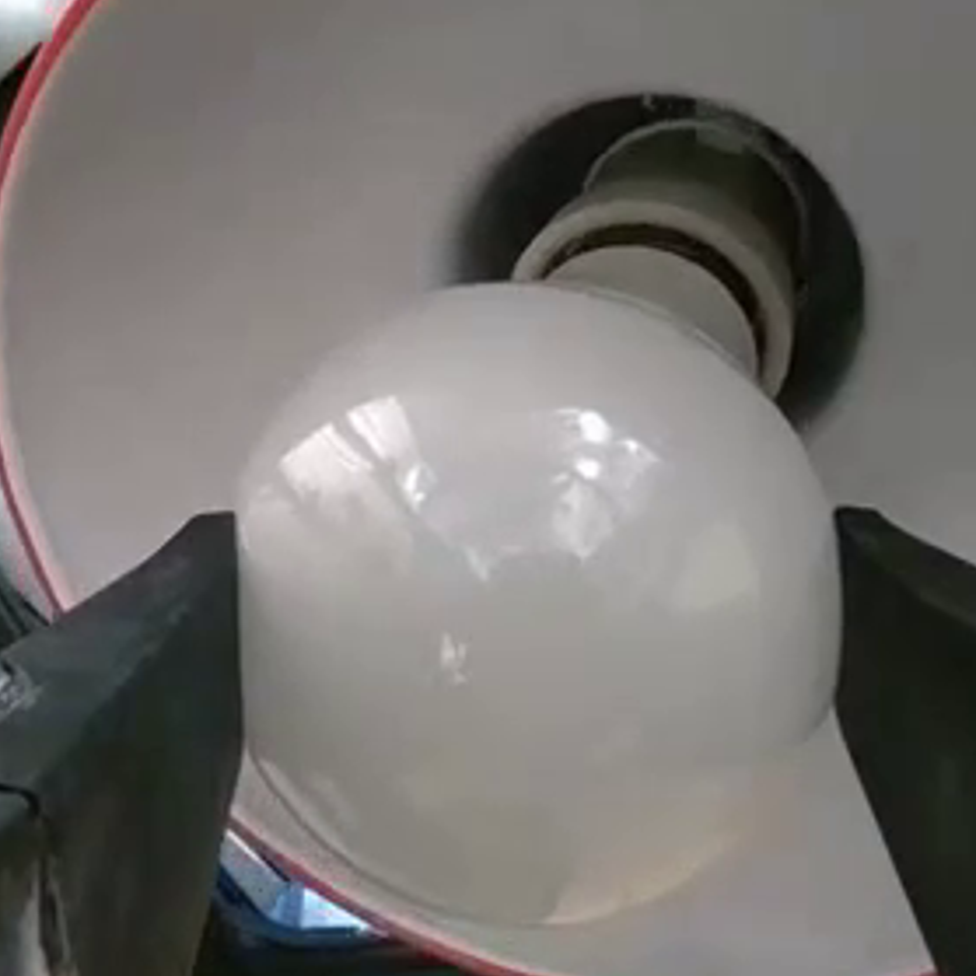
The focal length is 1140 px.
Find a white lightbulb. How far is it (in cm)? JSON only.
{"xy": [536, 536], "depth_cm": 9.4}
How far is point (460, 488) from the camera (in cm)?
9.5
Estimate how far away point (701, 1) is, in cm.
12.4
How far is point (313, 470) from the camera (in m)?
0.10
